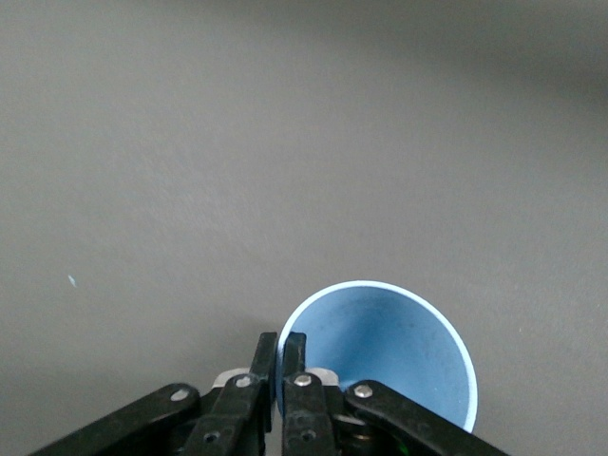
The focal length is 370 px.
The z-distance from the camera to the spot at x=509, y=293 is 0.270 m.
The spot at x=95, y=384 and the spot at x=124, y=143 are 0.194 m apart.
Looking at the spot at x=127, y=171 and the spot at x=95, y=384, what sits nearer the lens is the spot at x=95, y=384.
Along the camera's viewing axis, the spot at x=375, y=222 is 0.289 m out.
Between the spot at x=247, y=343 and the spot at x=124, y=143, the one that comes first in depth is the spot at x=247, y=343.
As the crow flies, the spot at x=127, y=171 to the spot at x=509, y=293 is 0.319 m.
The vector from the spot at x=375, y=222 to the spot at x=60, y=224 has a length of 0.256 m.
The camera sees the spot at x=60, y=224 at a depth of 0.299 m.
